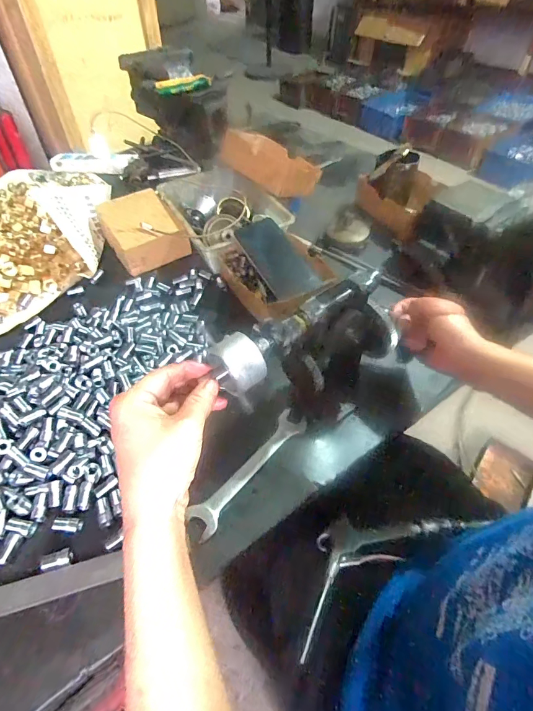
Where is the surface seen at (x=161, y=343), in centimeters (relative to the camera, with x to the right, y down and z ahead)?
(-15.1, -1.8, 54.2)

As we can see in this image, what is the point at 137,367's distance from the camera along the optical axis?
496 mm

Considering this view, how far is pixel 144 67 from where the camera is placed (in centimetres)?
89.9

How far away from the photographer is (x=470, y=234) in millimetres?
574

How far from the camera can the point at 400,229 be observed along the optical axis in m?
0.713

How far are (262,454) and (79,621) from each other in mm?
227

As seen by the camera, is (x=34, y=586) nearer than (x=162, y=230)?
Yes

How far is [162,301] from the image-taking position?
60.3cm

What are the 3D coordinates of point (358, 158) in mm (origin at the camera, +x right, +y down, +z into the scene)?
(228, -495, 962)

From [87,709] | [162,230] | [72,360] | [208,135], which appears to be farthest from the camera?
[208,135]

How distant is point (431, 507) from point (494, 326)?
0.296 m

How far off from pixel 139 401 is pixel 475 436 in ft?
3.508

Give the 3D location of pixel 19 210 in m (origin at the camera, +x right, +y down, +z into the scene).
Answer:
(-0.512, -0.301, 0.755)

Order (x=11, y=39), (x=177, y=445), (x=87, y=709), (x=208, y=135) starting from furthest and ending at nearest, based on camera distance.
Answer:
(x=11, y=39)
(x=208, y=135)
(x=87, y=709)
(x=177, y=445)

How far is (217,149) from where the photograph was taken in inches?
34.61

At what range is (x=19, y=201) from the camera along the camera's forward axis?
76.5cm

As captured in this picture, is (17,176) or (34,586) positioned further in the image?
(17,176)

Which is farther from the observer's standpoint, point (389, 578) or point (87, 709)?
point (389, 578)

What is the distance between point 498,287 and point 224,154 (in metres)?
0.520

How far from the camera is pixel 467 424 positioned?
1.110 metres

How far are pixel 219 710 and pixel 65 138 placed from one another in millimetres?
2301

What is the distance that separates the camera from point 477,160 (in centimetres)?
212.3

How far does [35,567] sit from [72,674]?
95 millimetres
